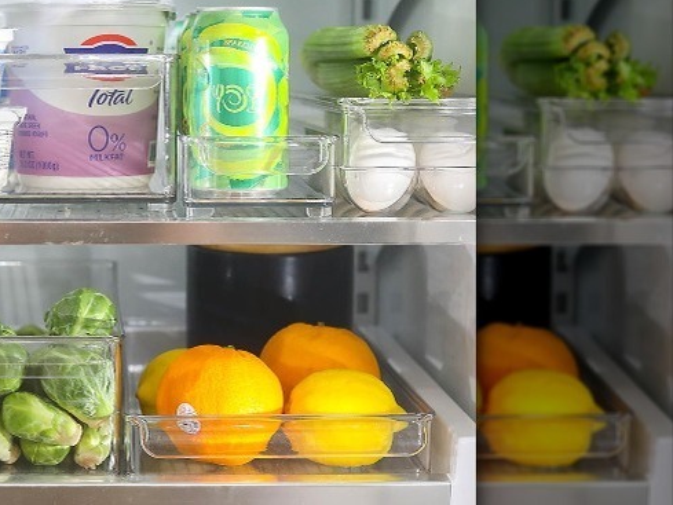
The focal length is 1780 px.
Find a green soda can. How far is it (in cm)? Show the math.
Pixel: (237, 98)
Opposite edges: (234, 8), (238, 194)
Span in the image = √((238 − 234)² + (194 − 8)²) = 186 px
Physical span ≈ 12.7 cm
Depth = focal length × physical span / span in the image = 1780 × 12.7 / 186 = 121.5 cm
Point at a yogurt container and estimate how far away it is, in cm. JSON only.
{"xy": [80, 103], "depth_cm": 121.9}
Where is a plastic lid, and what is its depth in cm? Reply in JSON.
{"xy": [90, 2], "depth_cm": 123.5}
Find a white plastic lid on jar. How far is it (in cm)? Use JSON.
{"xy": [84, 10], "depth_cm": 123.7}
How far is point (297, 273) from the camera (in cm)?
139.7
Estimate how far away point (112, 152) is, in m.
1.229
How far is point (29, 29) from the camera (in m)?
1.246
